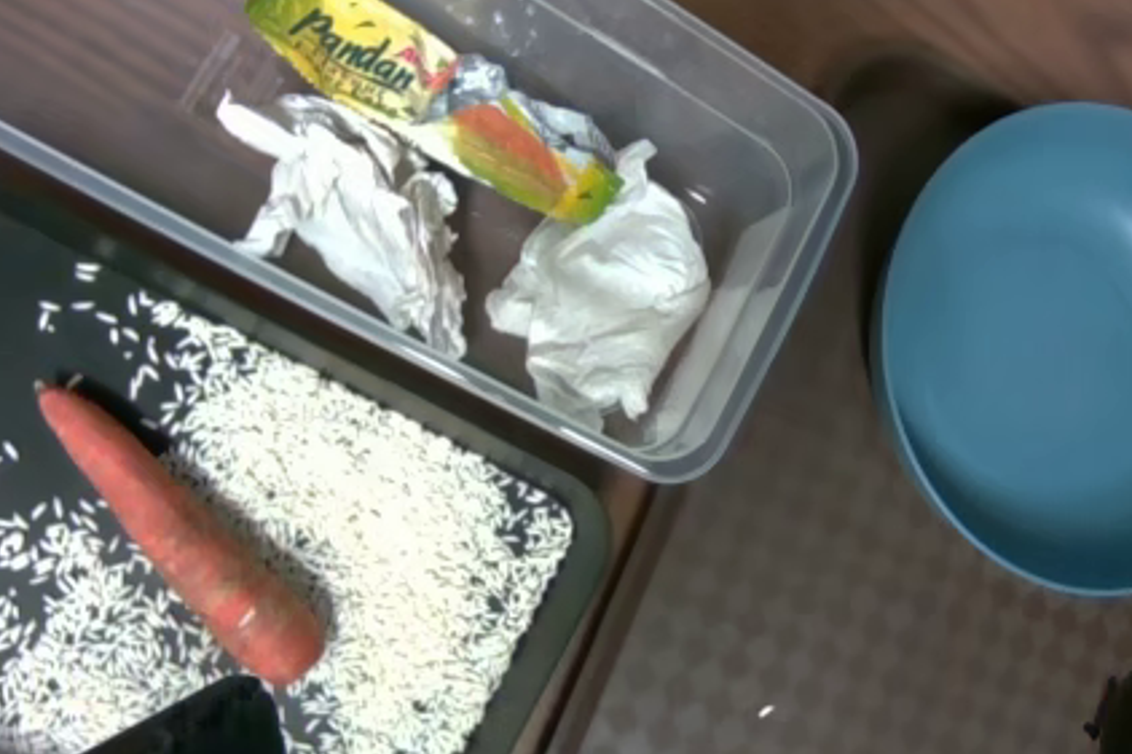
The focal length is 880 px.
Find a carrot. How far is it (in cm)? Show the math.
Pixel: (183, 532)
Edge pixels: (38, 401), (308, 670)
Apparent size = √((308 - 38)² + (670 - 401)²) = 381 px
Physical size ≈ 12.8 cm
Distance = focal length × physical size / apparent size = 880 × 12.8 / 381 = 29.6 cm
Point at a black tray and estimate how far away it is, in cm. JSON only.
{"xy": [586, 505], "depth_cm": 34.5}
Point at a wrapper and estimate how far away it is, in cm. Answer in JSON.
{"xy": [425, 89], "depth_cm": 31.4}
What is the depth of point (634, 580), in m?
0.349
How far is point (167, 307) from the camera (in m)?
0.311
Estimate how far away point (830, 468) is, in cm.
37.5
